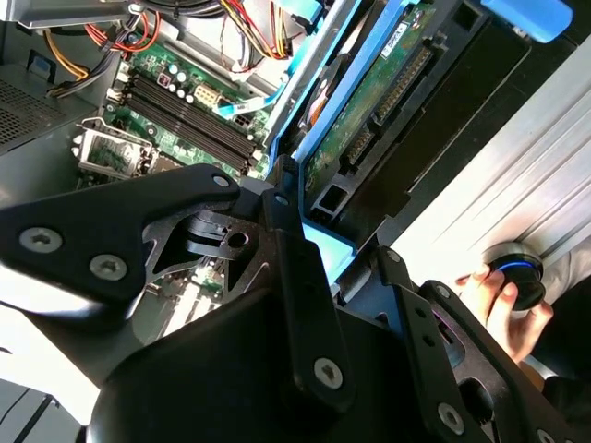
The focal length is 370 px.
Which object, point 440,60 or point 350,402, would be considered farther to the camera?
point 440,60

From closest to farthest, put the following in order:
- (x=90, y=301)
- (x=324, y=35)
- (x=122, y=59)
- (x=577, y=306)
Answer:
(x=90, y=301) < (x=324, y=35) < (x=122, y=59) < (x=577, y=306)

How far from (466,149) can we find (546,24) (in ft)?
0.345

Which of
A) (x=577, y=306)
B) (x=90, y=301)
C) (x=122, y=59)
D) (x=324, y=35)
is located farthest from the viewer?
(x=577, y=306)

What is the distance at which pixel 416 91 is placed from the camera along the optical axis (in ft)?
0.351

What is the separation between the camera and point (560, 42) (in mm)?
164

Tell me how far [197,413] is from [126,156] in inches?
14.72

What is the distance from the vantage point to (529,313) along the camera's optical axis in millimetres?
421

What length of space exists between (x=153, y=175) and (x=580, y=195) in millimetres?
443

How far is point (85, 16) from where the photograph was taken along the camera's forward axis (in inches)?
9.71

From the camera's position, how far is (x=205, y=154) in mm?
376

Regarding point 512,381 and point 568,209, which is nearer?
point 512,381

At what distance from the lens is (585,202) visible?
0.385 meters

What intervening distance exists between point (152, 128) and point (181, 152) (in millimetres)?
36

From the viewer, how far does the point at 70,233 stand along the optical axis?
0.069m

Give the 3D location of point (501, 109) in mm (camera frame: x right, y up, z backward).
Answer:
(104, 55, -181)

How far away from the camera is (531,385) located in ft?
0.307

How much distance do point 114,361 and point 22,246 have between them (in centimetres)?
2.5

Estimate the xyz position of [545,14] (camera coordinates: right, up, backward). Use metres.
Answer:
(0.063, 0.052, -0.091)

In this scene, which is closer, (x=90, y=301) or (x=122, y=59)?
(x=90, y=301)

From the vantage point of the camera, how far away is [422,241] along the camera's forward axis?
430 mm

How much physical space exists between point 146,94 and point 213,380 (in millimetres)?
344

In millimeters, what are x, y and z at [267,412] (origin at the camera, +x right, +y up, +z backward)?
(-4, -32, -60)
